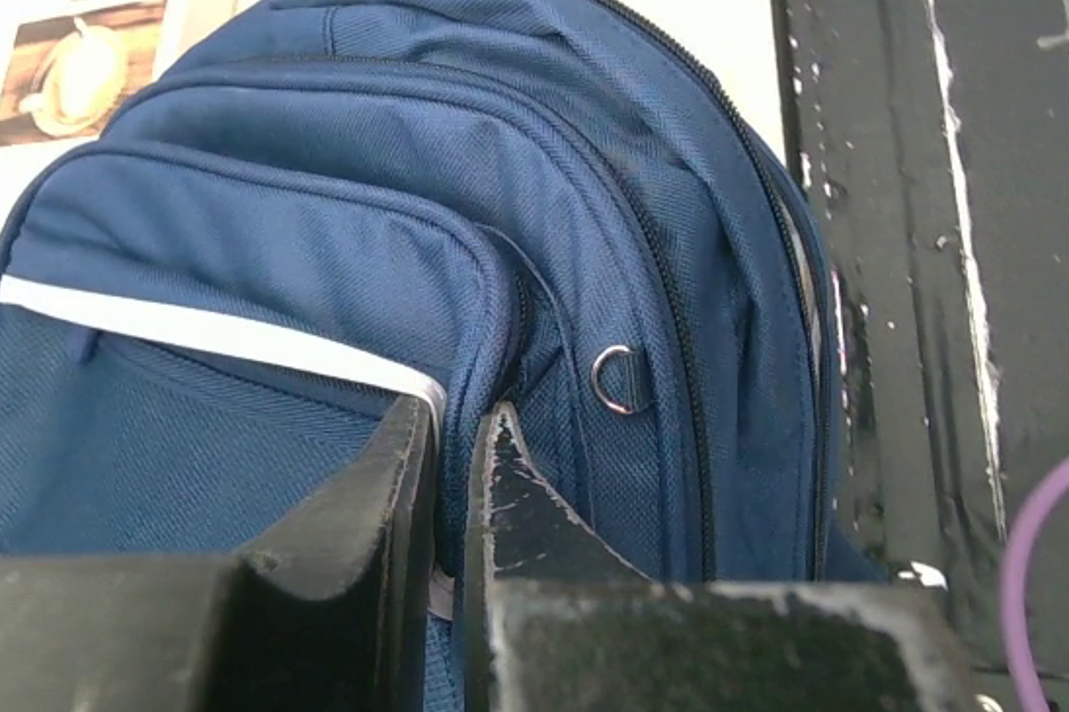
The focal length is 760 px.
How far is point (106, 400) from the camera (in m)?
0.216
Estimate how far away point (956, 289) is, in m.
0.312
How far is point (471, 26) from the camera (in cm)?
19.9
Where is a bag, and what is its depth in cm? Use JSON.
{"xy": [437, 176], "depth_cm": 18.3}
